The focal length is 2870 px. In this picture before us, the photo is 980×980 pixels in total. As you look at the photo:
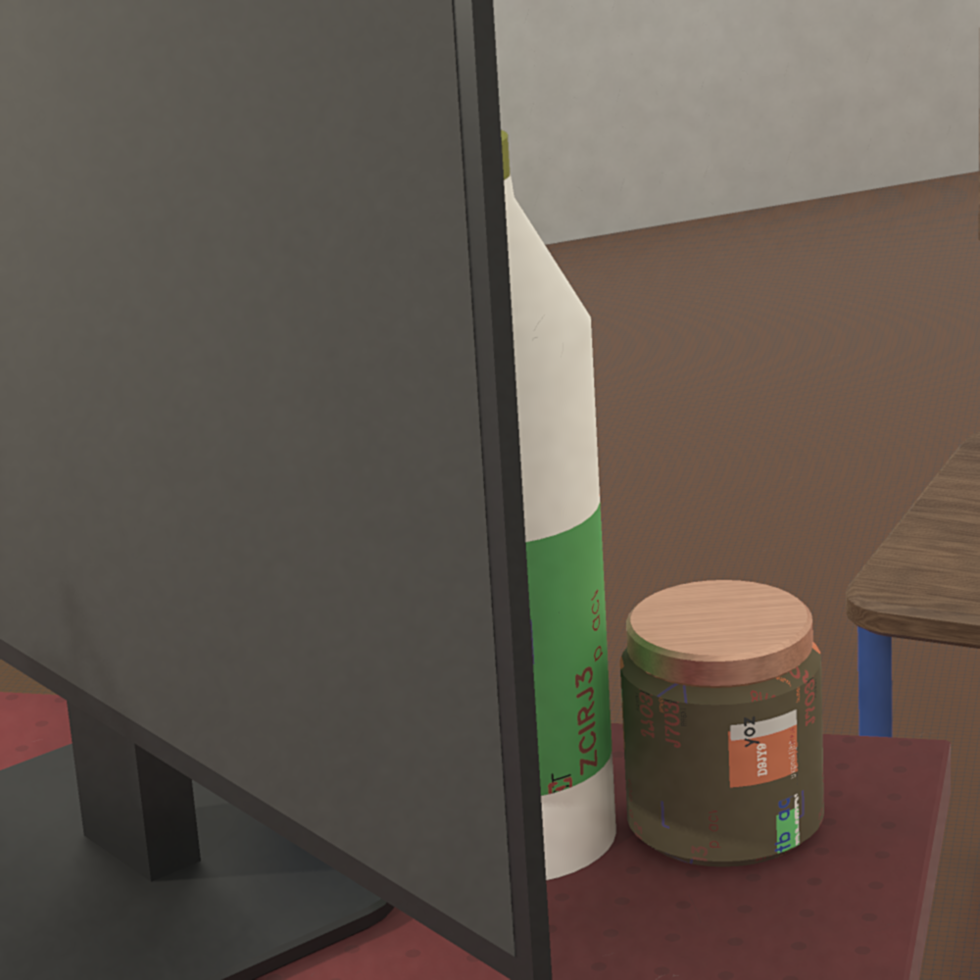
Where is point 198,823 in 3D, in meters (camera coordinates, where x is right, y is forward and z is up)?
(-0.127, 1.250, -0.145)

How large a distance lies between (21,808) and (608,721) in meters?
0.268

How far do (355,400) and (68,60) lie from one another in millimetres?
189

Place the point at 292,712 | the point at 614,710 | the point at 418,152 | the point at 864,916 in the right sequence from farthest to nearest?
1. the point at 614,710
2. the point at 864,916
3. the point at 292,712
4. the point at 418,152

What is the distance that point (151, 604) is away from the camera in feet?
3.645

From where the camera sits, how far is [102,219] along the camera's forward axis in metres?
1.055

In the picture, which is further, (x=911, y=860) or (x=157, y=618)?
(x=911, y=860)

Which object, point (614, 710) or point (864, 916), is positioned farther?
point (614, 710)

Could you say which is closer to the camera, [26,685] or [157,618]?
[157,618]

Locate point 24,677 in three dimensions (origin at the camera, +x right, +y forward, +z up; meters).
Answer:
(-0.551, 3.397, -0.222)

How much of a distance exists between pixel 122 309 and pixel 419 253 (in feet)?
0.658

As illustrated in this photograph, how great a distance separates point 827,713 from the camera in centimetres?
318.7

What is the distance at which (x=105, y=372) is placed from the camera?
42.81 inches

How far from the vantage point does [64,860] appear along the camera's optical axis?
122.7 cm

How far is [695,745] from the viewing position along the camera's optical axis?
1.182 m

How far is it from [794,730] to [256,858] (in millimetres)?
234

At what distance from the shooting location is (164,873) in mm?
1209

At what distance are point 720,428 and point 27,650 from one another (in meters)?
2.845

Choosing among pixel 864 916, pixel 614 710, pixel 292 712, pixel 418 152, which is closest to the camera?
pixel 418 152

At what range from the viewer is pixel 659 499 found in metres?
3.785

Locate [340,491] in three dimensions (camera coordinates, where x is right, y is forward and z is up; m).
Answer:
(-0.051, 0.975, -0.001)

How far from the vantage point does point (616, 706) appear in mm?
3235

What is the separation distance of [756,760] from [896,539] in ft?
4.325
